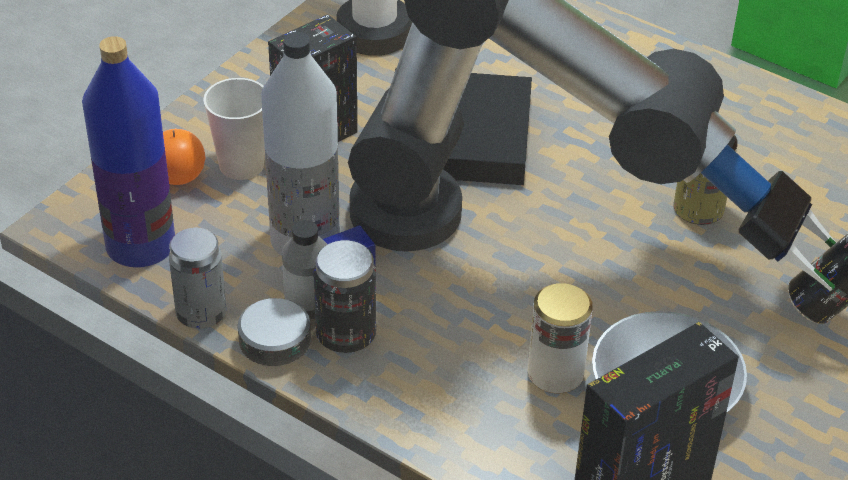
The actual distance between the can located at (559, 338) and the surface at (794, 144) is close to 0.58 m.
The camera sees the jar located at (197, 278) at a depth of 1.91 m.
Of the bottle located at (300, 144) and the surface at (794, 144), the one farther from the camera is the surface at (794, 144).
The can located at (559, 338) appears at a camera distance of 1.84 m.
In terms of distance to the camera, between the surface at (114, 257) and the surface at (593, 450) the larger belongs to the surface at (114, 257).
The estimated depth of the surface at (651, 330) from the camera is 1.96 m.
